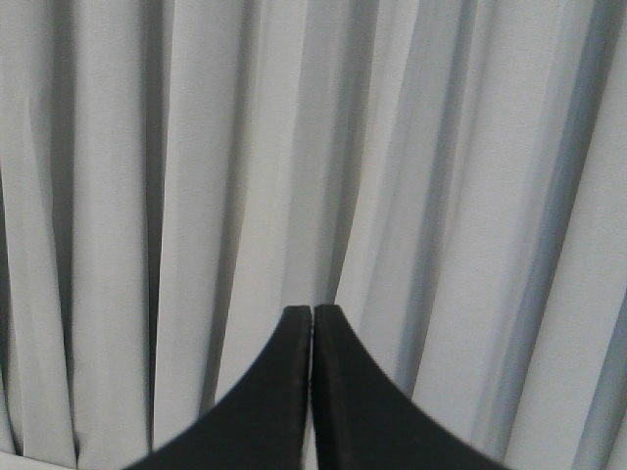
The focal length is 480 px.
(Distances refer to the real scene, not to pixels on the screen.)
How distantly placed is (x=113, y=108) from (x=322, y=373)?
0.513 metres

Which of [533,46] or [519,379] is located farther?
[519,379]

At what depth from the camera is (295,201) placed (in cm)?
52.5

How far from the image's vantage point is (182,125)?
1.688 ft

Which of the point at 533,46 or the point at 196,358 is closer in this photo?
the point at 533,46

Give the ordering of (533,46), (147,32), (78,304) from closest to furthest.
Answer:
(533,46)
(147,32)
(78,304)

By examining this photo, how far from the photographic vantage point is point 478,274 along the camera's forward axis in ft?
1.738

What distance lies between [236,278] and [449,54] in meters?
0.339

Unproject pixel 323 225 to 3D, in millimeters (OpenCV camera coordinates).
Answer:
(15, 2, 550)

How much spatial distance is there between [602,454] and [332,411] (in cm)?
66.4

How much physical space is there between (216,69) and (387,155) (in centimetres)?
20.1

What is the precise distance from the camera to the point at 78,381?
0.675 metres

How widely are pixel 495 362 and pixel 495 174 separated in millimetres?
223

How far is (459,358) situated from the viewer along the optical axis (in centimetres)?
55.6

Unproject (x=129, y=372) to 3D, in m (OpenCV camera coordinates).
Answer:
(-0.235, 0.194, 0.633)

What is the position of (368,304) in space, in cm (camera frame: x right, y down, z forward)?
(6.8, 9.3, 55.9)

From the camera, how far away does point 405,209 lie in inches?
20.98

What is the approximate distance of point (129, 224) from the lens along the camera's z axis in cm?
57.3

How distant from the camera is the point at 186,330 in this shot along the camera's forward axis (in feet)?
1.941

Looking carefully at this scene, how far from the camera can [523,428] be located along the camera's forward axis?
0.576m

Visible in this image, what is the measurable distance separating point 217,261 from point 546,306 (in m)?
0.382

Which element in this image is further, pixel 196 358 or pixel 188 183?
pixel 196 358

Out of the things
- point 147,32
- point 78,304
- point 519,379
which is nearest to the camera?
point 147,32
